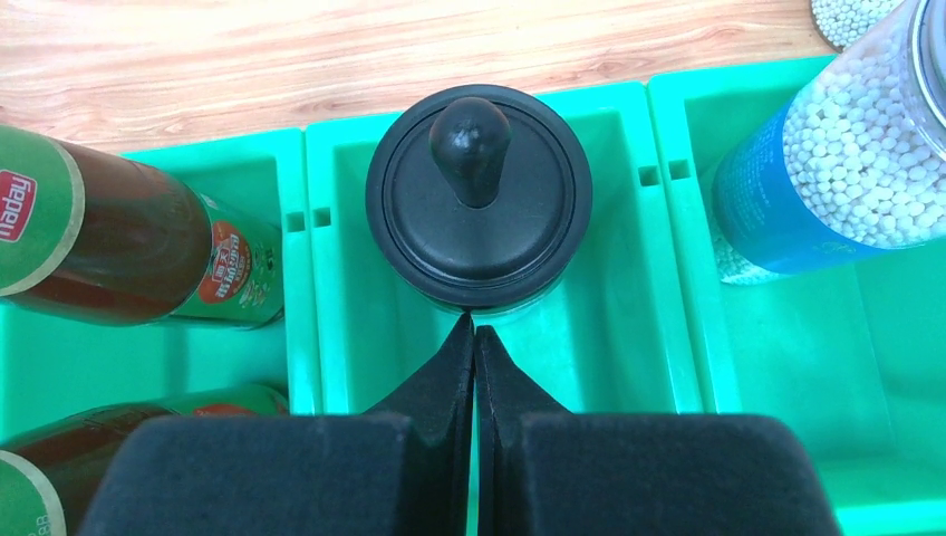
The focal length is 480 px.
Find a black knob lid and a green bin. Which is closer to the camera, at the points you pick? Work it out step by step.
Black knob lid: pixel (471, 134), depth ≈ 8.9 cm
Green bin: pixel (819, 345), depth ≈ 22.3 cm
Compare the depths: 8.9 < 22.3
Closer to the camera: black knob lid
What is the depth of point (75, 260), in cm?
11.7
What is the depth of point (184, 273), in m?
0.150
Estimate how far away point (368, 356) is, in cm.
17.7
